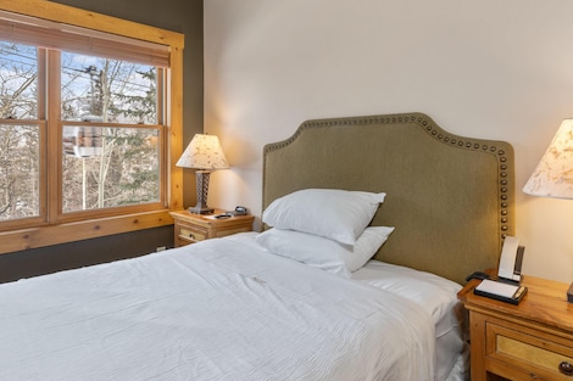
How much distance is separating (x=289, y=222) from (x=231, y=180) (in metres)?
1.18

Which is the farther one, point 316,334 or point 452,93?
point 452,93

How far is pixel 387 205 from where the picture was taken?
2009mm

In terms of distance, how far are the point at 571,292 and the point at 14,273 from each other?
2.95m

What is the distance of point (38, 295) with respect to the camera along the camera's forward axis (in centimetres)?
131

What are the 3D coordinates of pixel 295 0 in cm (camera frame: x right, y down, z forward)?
(6, -134, 244)

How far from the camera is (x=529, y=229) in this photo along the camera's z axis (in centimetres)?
170

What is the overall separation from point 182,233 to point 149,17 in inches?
72.3

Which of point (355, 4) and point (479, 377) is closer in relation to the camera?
point (479, 377)

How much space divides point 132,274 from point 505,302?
1488 millimetres

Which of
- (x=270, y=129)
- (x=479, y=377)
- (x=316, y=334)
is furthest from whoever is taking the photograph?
(x=270, y=129)

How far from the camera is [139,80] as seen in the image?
286 centimetres

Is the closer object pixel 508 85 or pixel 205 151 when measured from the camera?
pixel 508 85

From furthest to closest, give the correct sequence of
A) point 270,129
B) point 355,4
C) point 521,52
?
1. point 270,129
2. point 355,4
3. point 521,52

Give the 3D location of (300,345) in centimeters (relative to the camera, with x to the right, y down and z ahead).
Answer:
(3, 45, 108)

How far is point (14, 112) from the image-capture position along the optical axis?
219 centimetres

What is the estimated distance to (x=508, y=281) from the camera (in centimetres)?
153

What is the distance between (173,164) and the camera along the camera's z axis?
3037 mm

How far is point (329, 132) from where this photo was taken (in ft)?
7.38

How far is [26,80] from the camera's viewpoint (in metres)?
2.24

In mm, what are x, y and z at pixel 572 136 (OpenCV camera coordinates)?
(963, -189, 1326)

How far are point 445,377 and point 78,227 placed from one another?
241 centimetres

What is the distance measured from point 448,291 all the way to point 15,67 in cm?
287
